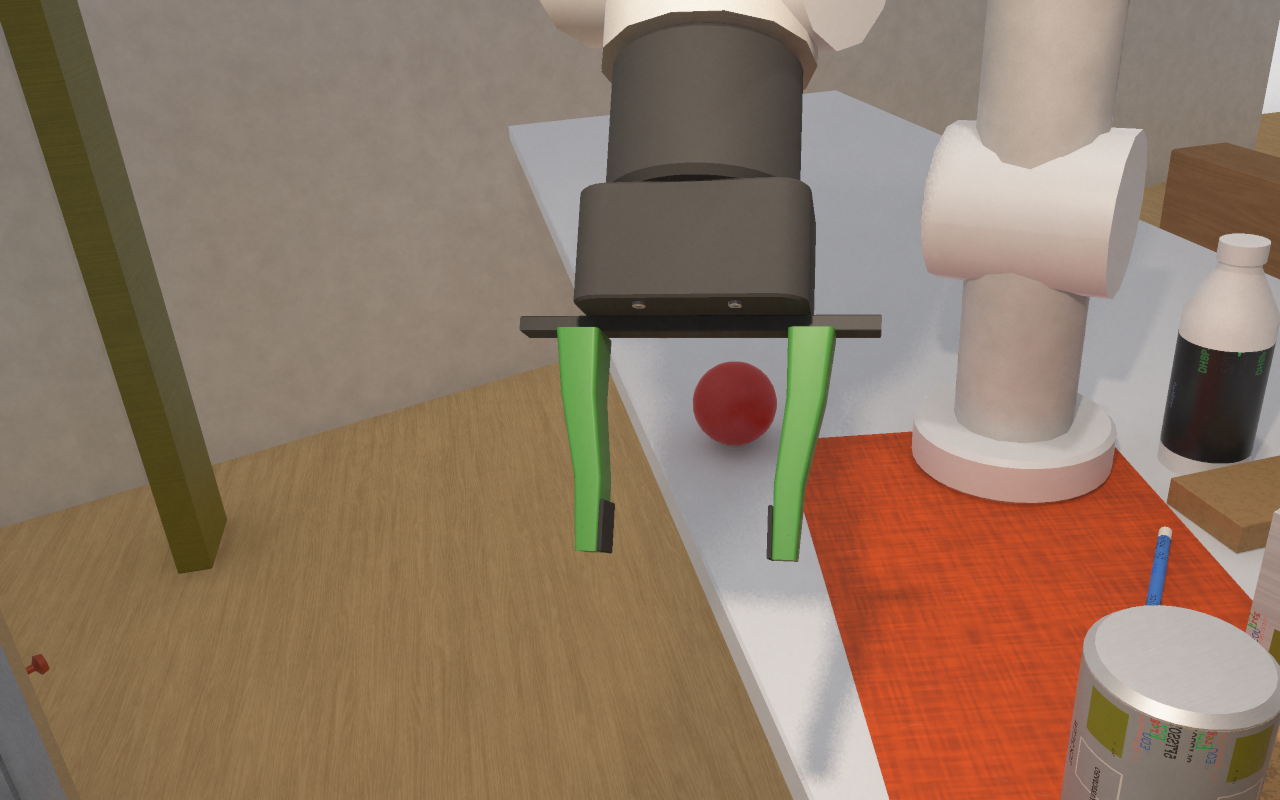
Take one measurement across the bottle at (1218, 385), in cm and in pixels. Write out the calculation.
Real size ~ 16.6 cm
Edge pixels: (1203, 470), (1246, 234)
Apparent size = sqrt((1246 - 1203)**2 + (470 - 234)**2) = 240 px
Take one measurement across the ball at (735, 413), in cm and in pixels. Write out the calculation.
Real size ~ 6.5 cm
Edge pixels: (735, 361), (735, 445)
Apparent size = 445 - 361 = 84 px
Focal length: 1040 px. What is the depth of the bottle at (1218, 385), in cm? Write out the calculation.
Distance = focal length * real size / apparent size = 1040 * 16.6 / 240 = 71.9 cm
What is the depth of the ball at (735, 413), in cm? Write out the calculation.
Distance = focal length * real size / apparent size = 1040 * 6.5 / 84 = 80.5 cm
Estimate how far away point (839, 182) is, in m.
1.521
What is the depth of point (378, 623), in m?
2.148
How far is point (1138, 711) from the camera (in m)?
0.400
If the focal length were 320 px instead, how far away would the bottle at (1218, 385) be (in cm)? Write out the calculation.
Distance = focal length * real size / apparent size = 320 * 16.6 / 240 = 22.1 cm
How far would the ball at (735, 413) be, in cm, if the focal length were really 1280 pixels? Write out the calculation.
Distance = focal length * real size / apparent size = 1280 * 6.5 / 84 = 99.0 cm
